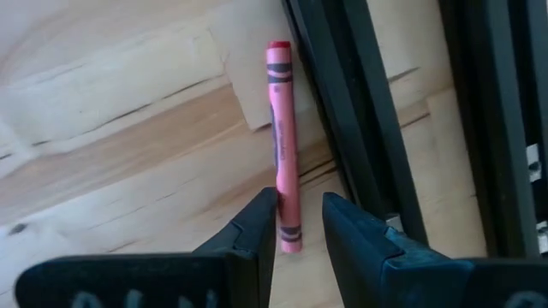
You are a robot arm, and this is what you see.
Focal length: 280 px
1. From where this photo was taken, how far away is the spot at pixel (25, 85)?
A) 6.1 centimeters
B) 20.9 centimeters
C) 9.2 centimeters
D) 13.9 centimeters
C) 9.2 centimeters
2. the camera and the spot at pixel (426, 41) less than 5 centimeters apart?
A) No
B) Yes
A) No
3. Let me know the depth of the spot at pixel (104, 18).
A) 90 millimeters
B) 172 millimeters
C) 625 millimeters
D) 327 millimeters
A) 90 millimeters
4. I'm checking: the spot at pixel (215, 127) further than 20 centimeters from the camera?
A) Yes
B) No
B) No
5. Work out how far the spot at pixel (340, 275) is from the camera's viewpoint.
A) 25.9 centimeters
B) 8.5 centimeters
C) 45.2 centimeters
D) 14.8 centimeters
B) 8.5 centimeters
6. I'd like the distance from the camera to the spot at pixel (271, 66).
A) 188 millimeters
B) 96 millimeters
B) 96 millimeters
